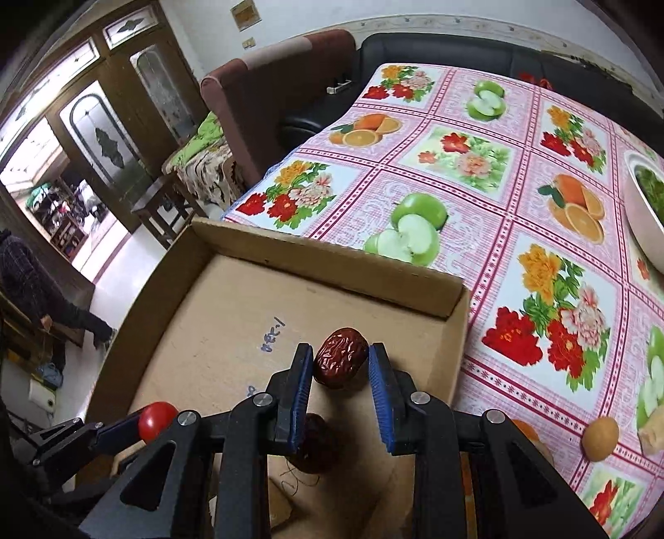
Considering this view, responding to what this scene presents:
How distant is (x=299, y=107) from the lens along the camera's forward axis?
1046 millimetres

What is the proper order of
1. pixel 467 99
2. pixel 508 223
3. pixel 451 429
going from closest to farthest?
pixel 451 429, pixel 508 223, pixel 467 99

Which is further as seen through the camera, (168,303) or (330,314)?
(168,303)

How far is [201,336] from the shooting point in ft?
0.53

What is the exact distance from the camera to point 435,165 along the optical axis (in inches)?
8.10

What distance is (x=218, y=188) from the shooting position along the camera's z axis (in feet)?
4.77

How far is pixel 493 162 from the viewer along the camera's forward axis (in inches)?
7.65

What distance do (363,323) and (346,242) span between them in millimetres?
67

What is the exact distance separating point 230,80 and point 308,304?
3.676ft

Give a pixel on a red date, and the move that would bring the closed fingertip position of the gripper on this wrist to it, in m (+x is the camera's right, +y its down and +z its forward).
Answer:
(340, 363), offset (0.000, 0.000, -0.015)

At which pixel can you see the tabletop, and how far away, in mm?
[489,216], 167 mm

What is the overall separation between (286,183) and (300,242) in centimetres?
13.3

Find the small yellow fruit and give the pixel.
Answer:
[600, 438]

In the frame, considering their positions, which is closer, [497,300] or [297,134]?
[497,300]

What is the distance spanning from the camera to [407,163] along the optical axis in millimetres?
214

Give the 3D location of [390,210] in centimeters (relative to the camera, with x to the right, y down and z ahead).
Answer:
(4.0, -5.9, 19.1)

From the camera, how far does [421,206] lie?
0.607 feet

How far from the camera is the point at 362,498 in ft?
0.31

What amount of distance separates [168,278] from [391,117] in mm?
302

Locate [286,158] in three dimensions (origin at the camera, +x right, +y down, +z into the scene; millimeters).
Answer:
(-63, -153, 277)

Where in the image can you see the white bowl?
[640, 223]
